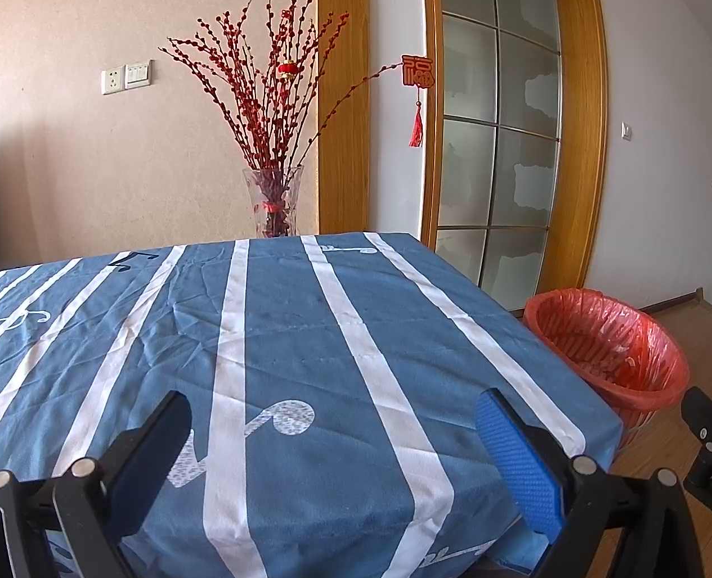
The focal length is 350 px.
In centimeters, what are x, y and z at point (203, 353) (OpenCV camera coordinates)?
(-15.0, 6.3, 31.5)

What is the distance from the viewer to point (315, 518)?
171 millimetres

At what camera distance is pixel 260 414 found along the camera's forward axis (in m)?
0.248

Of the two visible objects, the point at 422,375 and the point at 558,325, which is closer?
the point at 422,375

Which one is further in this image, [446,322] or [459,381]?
[446,322]

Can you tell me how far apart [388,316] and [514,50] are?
163.1cm

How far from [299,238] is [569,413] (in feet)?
1.845

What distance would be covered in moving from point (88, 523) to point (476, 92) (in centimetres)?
168.0

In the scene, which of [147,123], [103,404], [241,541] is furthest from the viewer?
[147,123]

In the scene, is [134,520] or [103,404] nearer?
[134,520]

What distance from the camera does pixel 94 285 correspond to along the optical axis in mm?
453

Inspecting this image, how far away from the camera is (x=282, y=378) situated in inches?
11.47

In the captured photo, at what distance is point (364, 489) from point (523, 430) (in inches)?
5.67

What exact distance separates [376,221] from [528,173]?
0.981 m

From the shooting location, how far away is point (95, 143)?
777mm

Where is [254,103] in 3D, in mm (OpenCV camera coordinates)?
(-190, -362, 579)

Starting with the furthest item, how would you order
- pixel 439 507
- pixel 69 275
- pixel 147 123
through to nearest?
pixel 147 123 > pixel 69 275 > pixel 439 507

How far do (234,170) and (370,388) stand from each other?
886mm

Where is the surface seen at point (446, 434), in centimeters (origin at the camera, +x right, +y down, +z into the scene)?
(6.9, 10.8, 23.7)

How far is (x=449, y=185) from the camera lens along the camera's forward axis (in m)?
1.466

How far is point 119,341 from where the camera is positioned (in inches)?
12.50

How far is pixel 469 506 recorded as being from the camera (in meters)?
0.195

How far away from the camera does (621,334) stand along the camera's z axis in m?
0.466
